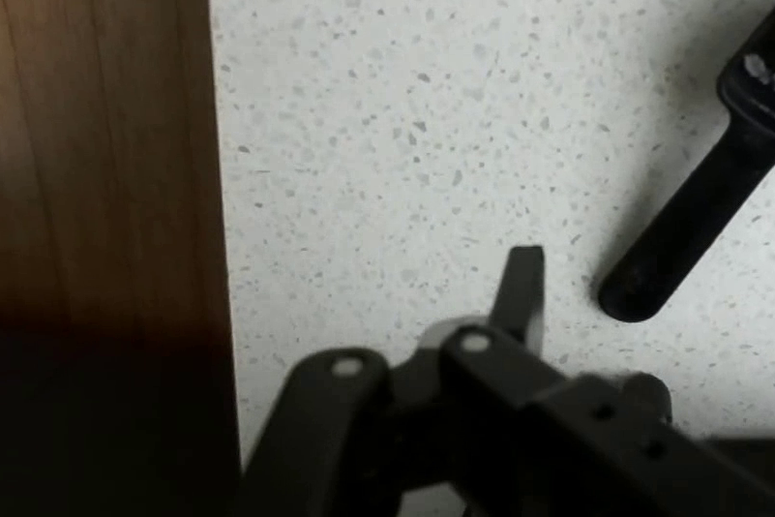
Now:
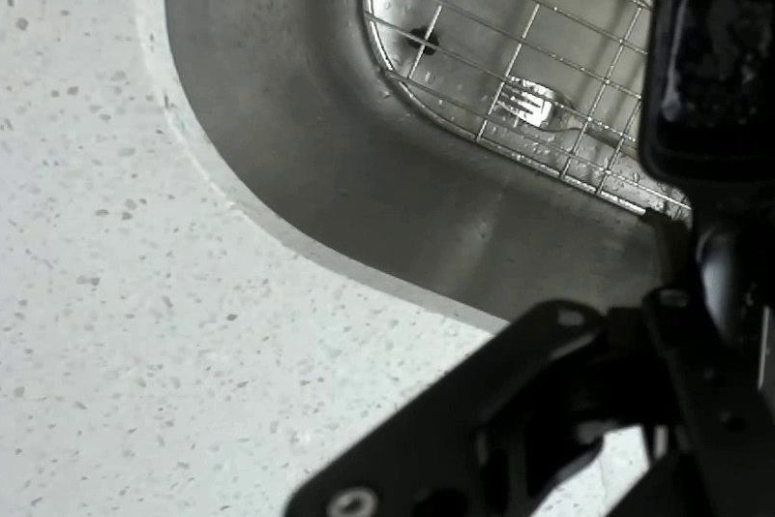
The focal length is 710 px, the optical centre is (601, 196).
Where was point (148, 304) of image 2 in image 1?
out of view
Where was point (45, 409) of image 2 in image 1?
[569, 138]
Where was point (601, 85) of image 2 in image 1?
out of view
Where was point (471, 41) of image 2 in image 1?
out of view
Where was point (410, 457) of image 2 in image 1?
on the gripper
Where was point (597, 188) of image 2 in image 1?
out of view
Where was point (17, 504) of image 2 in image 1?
[557, 245]
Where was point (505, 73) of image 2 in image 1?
out of view
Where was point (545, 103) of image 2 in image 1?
out of view
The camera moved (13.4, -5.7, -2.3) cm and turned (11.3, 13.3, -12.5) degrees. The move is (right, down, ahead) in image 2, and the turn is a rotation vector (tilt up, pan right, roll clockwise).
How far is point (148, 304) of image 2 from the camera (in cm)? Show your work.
Match in image 1: out of view, so can't triangulate
Depth: about 25.1 cm
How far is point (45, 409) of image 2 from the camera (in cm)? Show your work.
Match in image 1: (569, 138)
Lens distortion: small
With the camera's turn undone = (569, 138) rotated by (-11.3, -13.3, 12.5) degrees = (398, 254)
Shift in x = 398 - 45 = 353 px
Pixels from centre = 398 - 601 = -203 px
Depth = (focal length * move right - pixels from centre * move ahead) / shift = (710 * 13.4 - (-203) * (-2.3)) / 353 = (9514 - 466.9) / 353 = 9047.1 / 353 = 25.6 cm
